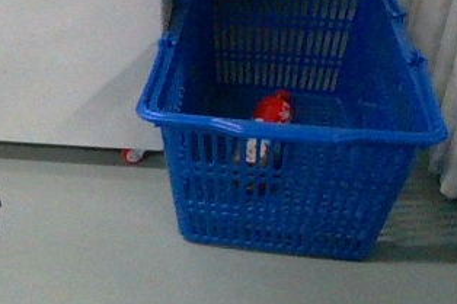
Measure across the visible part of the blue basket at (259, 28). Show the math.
Real span ≈ 32.4 cm
Edge pixels: (142, 98), (441, 120)
Span in the image = sqrt((441 - 142)^2 + (120 - 98)^2) = 300 px
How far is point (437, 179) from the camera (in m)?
0.866
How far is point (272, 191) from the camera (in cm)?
72.7
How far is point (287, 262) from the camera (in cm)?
76.9
